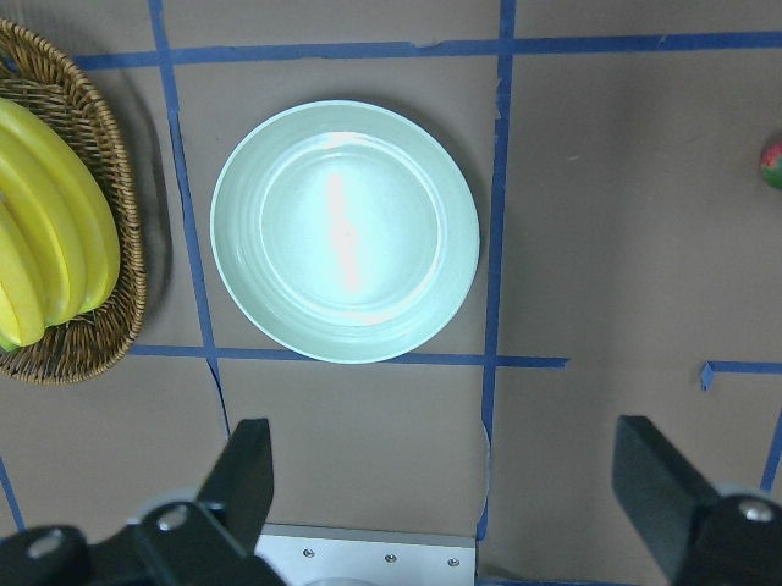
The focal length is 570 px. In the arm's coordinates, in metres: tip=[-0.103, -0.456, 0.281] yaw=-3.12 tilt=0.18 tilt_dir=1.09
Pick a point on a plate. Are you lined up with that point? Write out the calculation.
Plate: pixel (345, 233)
Spot straight below the gripper: (456, 213)
Gap right in the image ≈ -0.083 m
Gap up in the image ≈ -0.018 m
Image right, in the arm's axes = (cos(yaw), sin(yaw)) = (cos(-3.12), sin(-3.12)) = (-1.000, -0.022)
Image up, in the arm's axes = (-sin(yaw), cos(yaw)) = (0.022, -1.000)
Move = gap right × image right + gap up × image up = -0.083 × (-1.000, -0.022) + (-0.018) × (0.022, -1.000) = (0.083, 0.020) m
New position = tip + move = (-0.103, -0.456) + (0.083, 0.020) = (-0.020, -0.436) m
Length of the move = √(0.083² + 0.020²) = 0.085 m
Lined up (within 0.02 m)? 0.085 ≥ 0.02, so no
